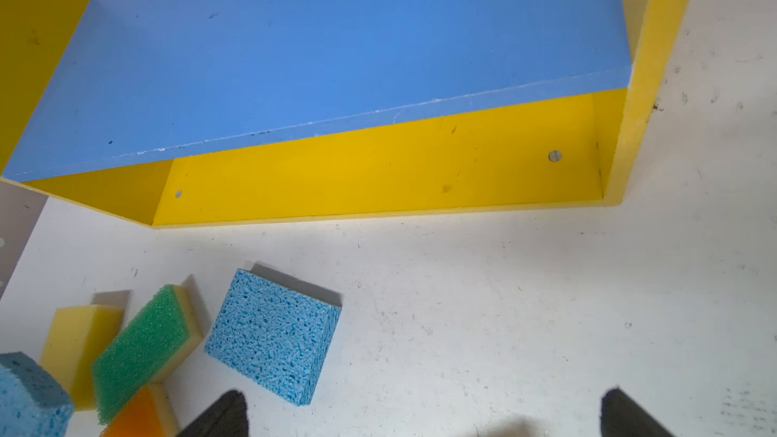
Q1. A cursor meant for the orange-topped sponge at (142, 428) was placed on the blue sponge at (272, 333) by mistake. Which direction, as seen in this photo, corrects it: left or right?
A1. left

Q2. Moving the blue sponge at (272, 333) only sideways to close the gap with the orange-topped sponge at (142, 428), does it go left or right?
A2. left

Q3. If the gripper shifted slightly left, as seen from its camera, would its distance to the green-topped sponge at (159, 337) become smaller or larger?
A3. smaller

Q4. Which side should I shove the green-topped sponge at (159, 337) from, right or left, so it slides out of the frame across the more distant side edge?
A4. left

